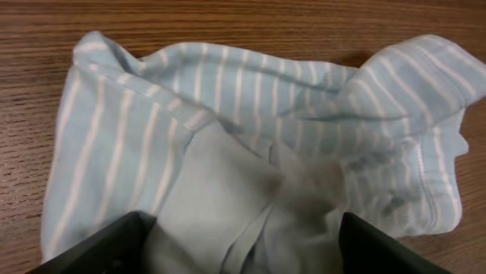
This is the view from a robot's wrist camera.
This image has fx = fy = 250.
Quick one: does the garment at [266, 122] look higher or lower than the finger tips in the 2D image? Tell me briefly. In the 2D image, the garment at [266, 122] appears higher than the finger tips.
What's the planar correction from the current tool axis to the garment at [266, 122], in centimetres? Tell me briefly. Shift 1.2 cm right and 2.7 cm up.
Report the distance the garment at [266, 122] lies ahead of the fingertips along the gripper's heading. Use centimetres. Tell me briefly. Estimated 3.8 cm.
